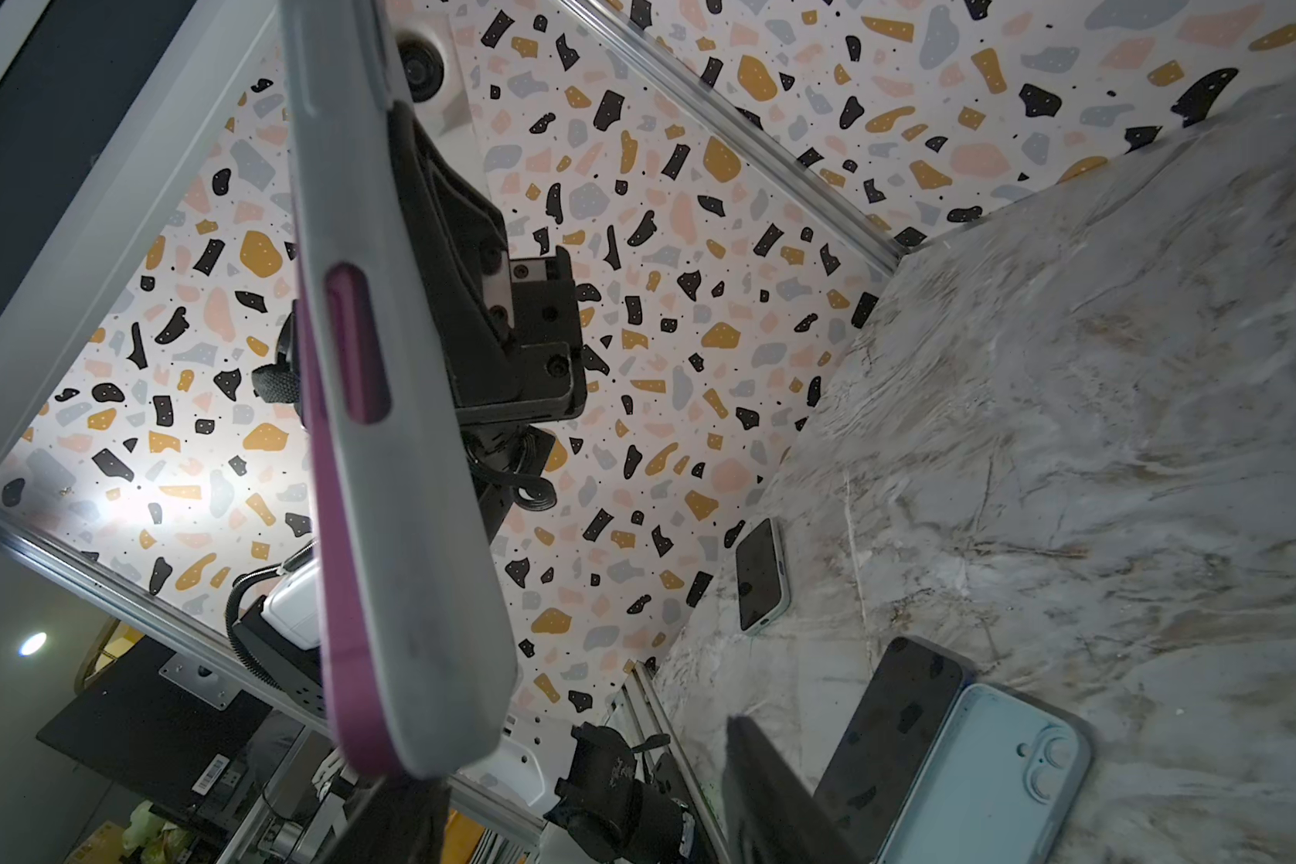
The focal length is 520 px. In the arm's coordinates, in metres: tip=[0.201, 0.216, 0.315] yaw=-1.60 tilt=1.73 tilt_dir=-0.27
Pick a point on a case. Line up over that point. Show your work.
Case: at (998, 783)
Going straight down, the gripper lands: below the image
Gap right in the image ≈ 0.000 m
Gap up in the image ≈ 0.183 m
Image right, in the arm's axes = (cos(yaw), sin(yaw)) = (cos(-1.60), sin(-1.60)) = (-0.029, -1.000)
Image up, in the arm's axes = (-sin(yaw), cos(yaw)) = (1.000, -0.029)
Move = gap right × image right + gap up × image up = 0.000 × (-0.029, -1.000) + 0.183 × (1.000, -0.029) = (0.183, -0.005) m
Goal = tip + move = (0.201, 0.216) + (0.183, -0.005) = (0.384, 0.211) m
Distance to move = √(0.183² + (-0.005)²) = 0.183 m
Lined up already (within 0.02 m)? 0.183 ≥ 0.02, so no
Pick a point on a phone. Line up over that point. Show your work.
Phone: at (916, 682)
Going straight down, the gripper lands: below the image
Gap right in the image ≈ 0.007 m
Gap up in the image ≈ 0.261 m
Image right, in the arm's axes = (cos(yaw), sin(yaw)) = (cos(-1.60), sin(-1.60)) = (-0.029, -1.000)
Image up, in the arm's axes = (-sin(yaw), cos(yaw)) = (1.000, -0.029)
Move = gap right × image right + gap up × image up = 0.007 × (-0.029, -1.000) + 0.261 × (1.000, -0.029) = (0.261, -0.015) m
Goal = tip + move = (0.201, 0.216) + (0.261, -0.015) = (0.462, 0.201) m
Distance to move = √(0.261² + (-0.015)²) = 0.261 m
Lined up already (within 0.02 m)? 0.261 ≥ 0.02, so no
